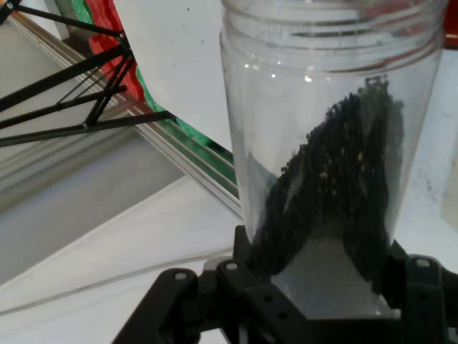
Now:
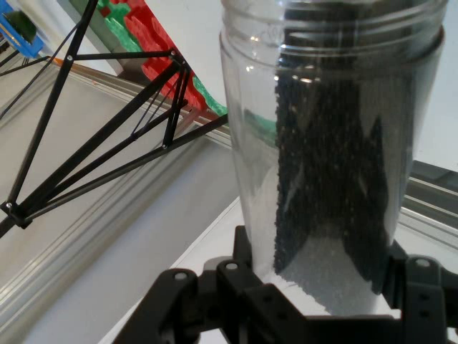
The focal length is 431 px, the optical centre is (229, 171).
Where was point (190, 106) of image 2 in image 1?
[128, 94]
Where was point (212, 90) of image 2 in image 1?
[149, 84]
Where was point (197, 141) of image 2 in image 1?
[128, 130]
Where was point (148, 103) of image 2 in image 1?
[85, 76]
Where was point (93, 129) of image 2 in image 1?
[21, 86]
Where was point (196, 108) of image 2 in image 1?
[133, 97]
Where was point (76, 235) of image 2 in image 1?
out of view
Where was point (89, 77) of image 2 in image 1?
[34, 32]
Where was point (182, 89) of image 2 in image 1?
[120, 75]
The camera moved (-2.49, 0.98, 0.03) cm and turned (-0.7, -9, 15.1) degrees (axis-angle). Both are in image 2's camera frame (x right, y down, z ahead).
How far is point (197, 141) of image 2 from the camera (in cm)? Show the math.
Match in image 1: (128, 130)
Lens distortion: small
Without the rotation = (128, 130) rotated by (0.7, 9, -15.1) degrees = (189, 144)
Parallax in x = 189 − 197 = -8 px, too small to triangulate
Depth ≈ 114.7 cm
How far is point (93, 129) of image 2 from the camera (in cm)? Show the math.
Match in image 1: (21, 86)
Lens distortion: small
Without the rotation = (21, 86) rotated by (0.7, 9, -15.1) degrees = (84, 131)
Parallax in x = 84 − 93 = -9 px, too small to triangulate
Depth ≈ 152.7 cm
